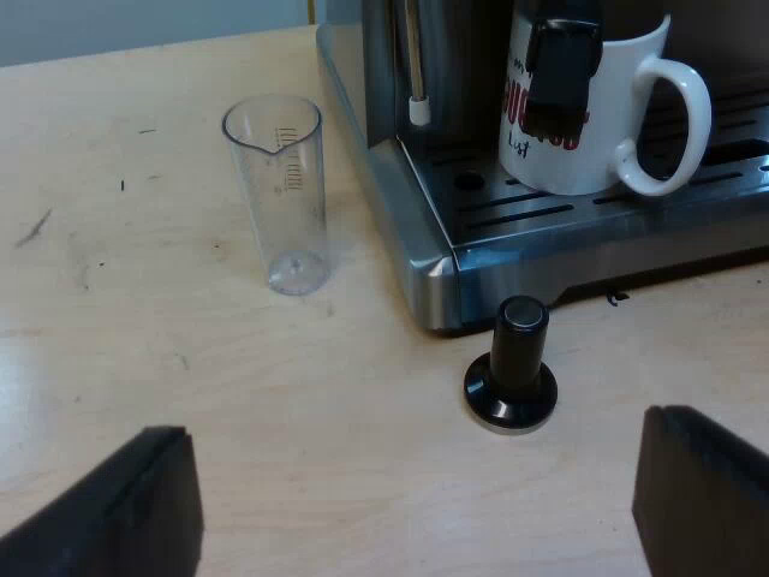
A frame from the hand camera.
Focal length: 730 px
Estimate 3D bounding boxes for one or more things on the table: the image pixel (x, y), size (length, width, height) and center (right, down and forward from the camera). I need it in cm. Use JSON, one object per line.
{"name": "black coffee tamper", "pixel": [510, 388], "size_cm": [4.8, 3.5, 7.1], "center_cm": [6.5, 4.0, 36.5]}

